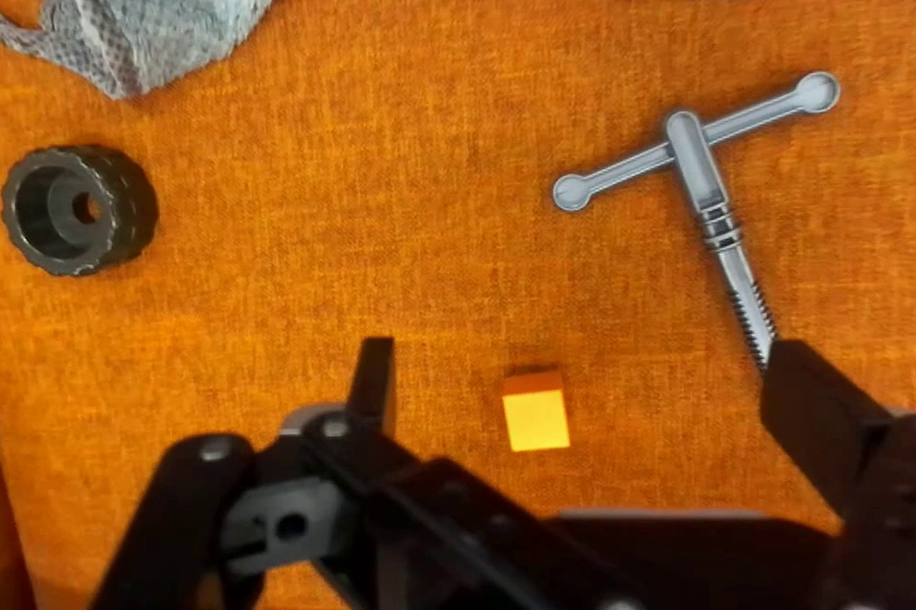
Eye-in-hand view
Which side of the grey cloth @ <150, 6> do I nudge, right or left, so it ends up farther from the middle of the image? right
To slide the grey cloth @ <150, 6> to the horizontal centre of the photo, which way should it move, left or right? right
